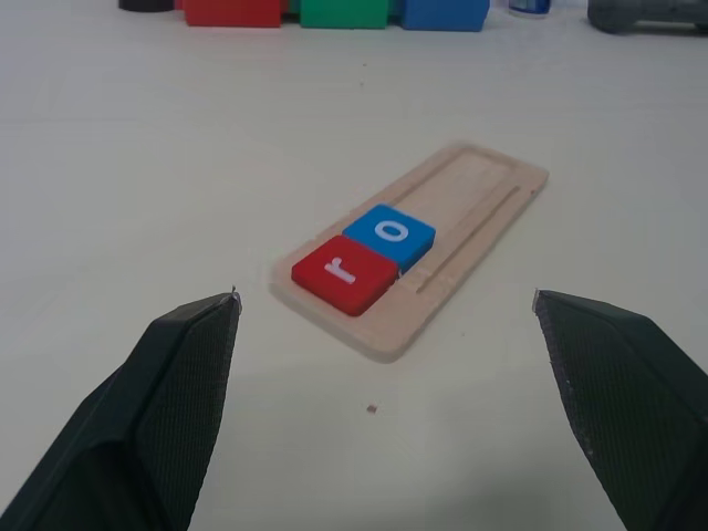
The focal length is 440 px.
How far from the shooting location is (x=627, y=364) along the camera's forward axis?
7.1 cm

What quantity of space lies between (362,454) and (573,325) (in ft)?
0.22

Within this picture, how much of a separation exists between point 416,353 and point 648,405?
0.09 metres

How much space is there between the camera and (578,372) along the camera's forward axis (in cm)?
8.6

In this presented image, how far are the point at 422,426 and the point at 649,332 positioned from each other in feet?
0.24

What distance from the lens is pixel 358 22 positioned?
45.3cm

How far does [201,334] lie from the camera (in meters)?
0.08

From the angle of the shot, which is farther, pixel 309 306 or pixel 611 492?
pixel 309 306

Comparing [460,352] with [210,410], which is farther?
[460,352]

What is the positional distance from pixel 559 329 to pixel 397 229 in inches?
4.04

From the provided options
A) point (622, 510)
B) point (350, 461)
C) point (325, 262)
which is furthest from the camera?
point (325, 262)

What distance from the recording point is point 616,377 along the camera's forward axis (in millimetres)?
74

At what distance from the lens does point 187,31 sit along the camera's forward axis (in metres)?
0.41

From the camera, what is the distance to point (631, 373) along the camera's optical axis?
0.230ft

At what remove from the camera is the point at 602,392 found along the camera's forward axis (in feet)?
0.26

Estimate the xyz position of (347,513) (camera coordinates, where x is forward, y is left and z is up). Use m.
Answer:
(0.107, 0.001, -0.061)

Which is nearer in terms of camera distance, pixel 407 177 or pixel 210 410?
pixel 210 410

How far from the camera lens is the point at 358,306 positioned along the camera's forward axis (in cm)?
15.5

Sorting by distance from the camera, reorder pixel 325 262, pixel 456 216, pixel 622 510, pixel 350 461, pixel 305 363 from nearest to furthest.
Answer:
pixel 622 510 → pixel 350 461 → pixel 305 363 → pixel 325 262 → pixel 456 216

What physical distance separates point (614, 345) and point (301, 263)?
0.378 ft

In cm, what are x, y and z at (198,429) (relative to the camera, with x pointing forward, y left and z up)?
(7.6, 2.7, -2.9)

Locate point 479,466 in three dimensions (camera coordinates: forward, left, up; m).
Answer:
(0.120, -0.035, -0.055)

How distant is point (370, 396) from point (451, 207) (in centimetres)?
11.5
